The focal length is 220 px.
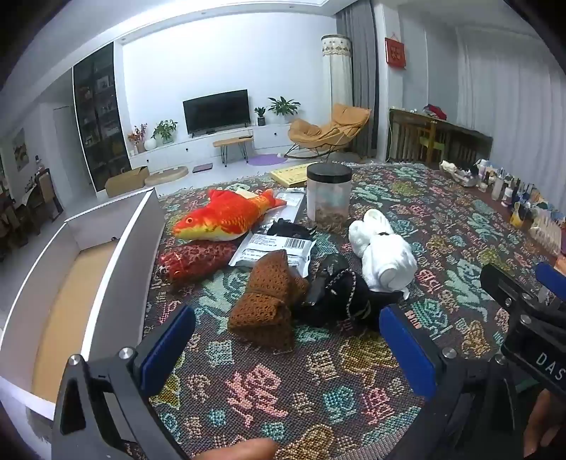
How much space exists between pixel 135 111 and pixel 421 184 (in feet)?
11.456

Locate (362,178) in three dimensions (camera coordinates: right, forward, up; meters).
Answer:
(0.245, 0.655, 0.208)

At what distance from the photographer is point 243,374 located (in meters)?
0.222

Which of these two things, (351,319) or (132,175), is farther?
(132,175)

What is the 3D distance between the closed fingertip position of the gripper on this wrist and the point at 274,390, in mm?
149

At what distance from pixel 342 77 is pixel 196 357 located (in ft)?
10.344

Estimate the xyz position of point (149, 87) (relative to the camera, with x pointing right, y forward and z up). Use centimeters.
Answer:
(-193.1, 201.6, 219.4)

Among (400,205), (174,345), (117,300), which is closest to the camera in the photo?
(174,345)

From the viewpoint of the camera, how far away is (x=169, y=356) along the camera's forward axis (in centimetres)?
7.7

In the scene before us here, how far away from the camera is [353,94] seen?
7.777 feet

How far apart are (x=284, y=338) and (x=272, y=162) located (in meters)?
2.478

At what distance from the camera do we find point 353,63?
2070mm

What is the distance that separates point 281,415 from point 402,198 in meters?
0.576

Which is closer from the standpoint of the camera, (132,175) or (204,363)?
(204,363)

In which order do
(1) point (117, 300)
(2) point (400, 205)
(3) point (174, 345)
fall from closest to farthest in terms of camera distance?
(3) point (174, 345) < (1) point (117, 300) < (2) point (400, 205)

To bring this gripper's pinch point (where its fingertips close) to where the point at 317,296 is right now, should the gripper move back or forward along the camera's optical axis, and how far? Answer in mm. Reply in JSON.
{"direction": "forward", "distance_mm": 120}

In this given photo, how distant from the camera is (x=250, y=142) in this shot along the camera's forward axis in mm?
2643

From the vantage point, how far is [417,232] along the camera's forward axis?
1.341ft

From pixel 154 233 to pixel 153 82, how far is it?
315.9cm

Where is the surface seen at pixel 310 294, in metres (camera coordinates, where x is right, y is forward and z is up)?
(0.029, 0.261, -0.063)

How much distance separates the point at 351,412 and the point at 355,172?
0.707 metres

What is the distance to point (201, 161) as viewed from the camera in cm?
268.2

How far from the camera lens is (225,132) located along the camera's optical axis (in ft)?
8.500

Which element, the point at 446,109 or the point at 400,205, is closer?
the point at 400,205

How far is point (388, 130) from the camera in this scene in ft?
7.332

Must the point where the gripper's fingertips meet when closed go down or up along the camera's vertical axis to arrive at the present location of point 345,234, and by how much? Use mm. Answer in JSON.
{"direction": "up", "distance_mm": 53}

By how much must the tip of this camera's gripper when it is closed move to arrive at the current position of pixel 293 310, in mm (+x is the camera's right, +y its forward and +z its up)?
(9, 134, -50)
